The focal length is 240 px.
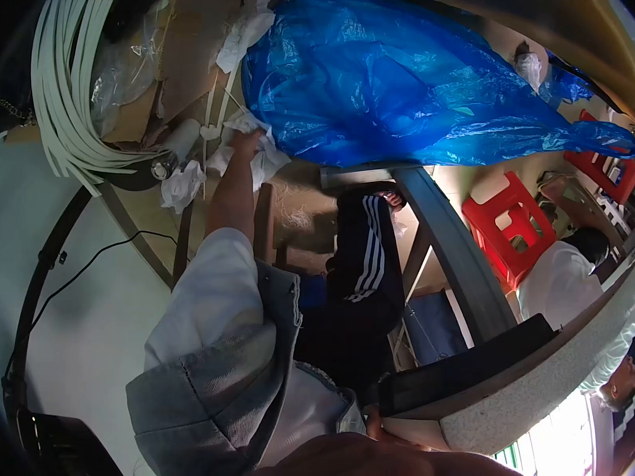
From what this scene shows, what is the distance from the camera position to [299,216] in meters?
0.91

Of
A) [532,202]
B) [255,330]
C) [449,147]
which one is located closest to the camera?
[255,330]

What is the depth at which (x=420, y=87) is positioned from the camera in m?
0.42

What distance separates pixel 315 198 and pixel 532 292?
93.8 cm

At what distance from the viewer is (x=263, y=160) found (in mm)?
715

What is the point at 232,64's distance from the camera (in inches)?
17.50

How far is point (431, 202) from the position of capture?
628 mm

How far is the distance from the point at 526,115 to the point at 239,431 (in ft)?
2.34

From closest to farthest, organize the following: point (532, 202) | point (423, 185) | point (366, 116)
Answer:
point (366, 116)
point (423, 185)
point (532, 202)

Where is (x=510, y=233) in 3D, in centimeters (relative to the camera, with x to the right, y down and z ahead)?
(106.4, -2.4, 103.6)

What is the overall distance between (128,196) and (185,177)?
354mm

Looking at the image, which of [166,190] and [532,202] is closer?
[166,190]

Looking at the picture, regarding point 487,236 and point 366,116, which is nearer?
point 366,116

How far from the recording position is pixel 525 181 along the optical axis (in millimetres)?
902

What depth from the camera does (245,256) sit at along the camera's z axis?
0.27 meters

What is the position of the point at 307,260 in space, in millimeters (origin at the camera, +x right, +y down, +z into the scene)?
(-43, 98, 1074)

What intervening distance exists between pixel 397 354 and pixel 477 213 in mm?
762

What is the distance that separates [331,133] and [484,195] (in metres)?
0.77

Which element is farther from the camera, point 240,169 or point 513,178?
point 513,178

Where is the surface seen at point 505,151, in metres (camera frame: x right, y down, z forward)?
(0.524, -0.247, 0.501)

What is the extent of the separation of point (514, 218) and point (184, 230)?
1.54 m

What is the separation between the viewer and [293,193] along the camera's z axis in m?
0.83

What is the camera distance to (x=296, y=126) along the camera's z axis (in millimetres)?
568
